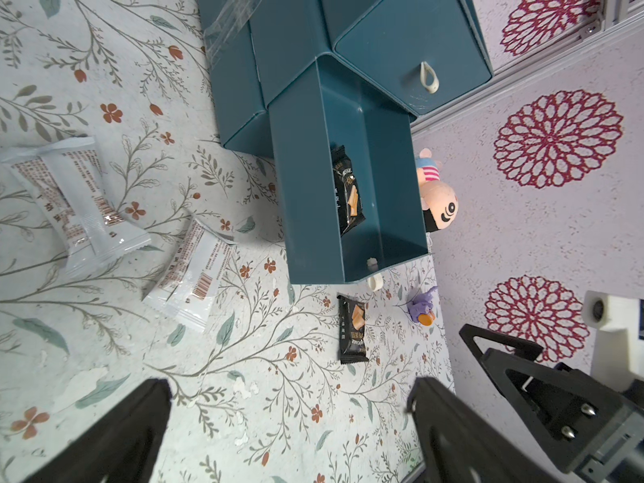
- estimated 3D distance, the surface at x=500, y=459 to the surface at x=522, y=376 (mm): 222
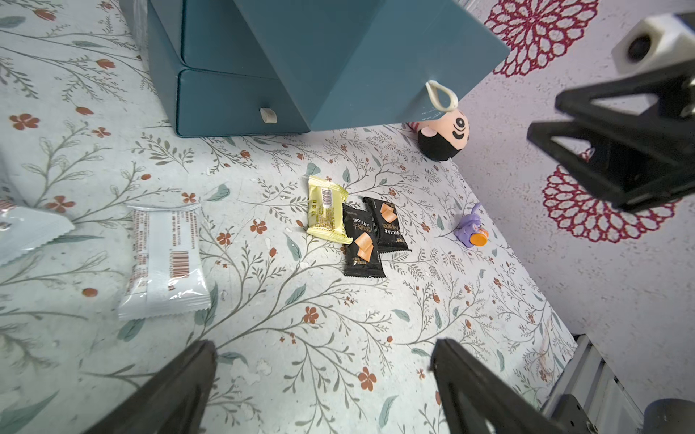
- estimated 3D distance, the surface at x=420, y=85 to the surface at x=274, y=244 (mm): 179
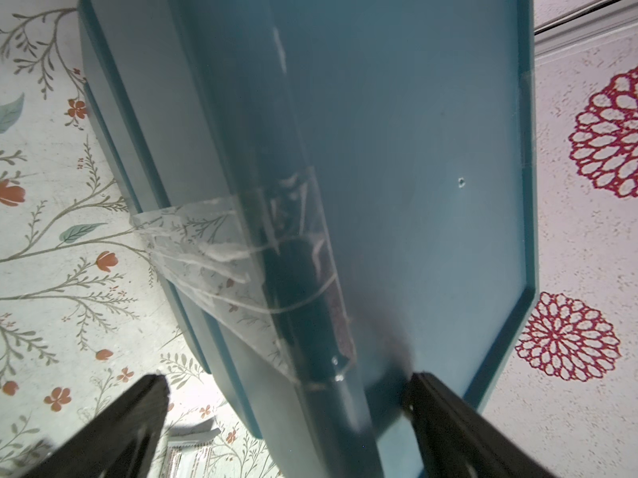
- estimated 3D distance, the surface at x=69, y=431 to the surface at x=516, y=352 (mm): 798
